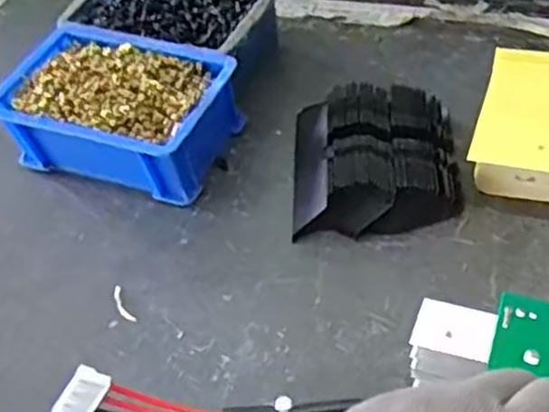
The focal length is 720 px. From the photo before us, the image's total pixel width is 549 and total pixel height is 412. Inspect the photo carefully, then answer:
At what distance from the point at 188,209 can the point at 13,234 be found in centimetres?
11.7

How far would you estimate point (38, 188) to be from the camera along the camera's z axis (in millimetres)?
546

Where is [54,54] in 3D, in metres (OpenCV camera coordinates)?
(-0.157, -0.110, 0.564)

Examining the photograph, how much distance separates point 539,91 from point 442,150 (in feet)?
0.25

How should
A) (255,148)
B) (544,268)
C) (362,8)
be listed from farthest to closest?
(362,8) → (255,148) → (544,268)

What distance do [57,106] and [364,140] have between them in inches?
8.33

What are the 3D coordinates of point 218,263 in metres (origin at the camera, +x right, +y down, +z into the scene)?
(-0.035, 0.037, 0.475)

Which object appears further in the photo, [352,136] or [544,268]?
[352,136]

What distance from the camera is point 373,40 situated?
60.8 cm

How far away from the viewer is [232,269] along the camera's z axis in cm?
46.8

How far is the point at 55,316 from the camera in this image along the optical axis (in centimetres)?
45.6

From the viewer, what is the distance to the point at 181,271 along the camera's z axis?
47.4cm

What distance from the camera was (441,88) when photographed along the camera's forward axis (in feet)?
1.86

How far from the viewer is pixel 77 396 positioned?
32.3 centimetres

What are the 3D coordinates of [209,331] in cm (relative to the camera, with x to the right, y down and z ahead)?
(-3.8, 7.5, 43.7)

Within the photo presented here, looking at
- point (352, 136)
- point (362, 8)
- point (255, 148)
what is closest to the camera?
point (352, 136)

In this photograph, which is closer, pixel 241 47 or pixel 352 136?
pixel 352 136

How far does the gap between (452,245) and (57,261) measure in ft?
0.84

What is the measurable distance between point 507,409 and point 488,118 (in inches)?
10.76

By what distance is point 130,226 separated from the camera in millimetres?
506

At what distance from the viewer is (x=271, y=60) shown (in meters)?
0.61

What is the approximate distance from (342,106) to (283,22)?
16.6 centimetres

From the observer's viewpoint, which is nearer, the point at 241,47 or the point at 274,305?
the point at 274,305
